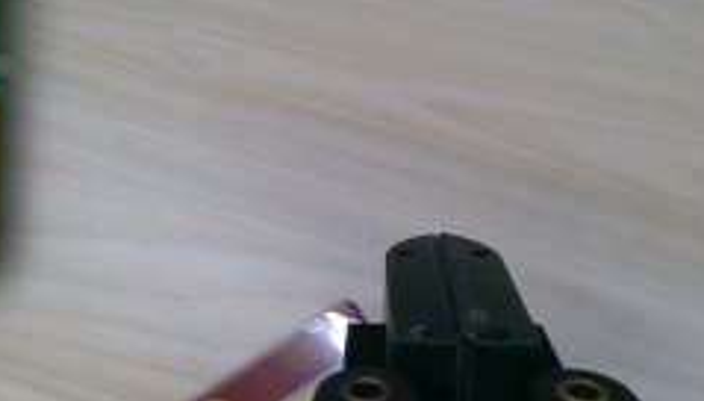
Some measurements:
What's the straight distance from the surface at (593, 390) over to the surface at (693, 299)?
96 millimetres
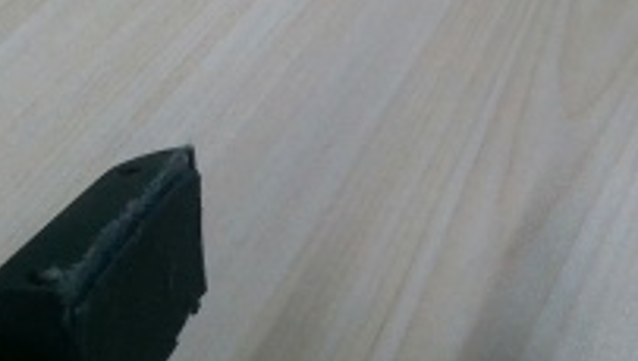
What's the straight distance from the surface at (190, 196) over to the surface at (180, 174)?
4 millimetres
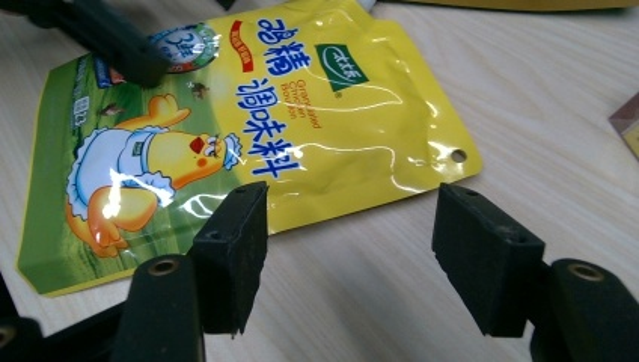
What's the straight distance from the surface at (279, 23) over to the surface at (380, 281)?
149 millimetres
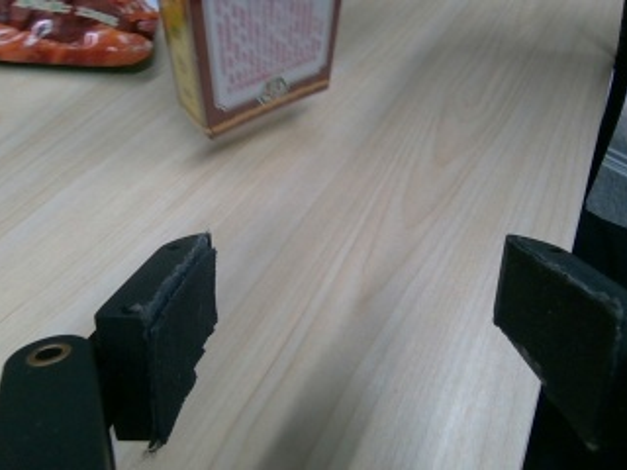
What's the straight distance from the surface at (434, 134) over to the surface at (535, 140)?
58 millimetres
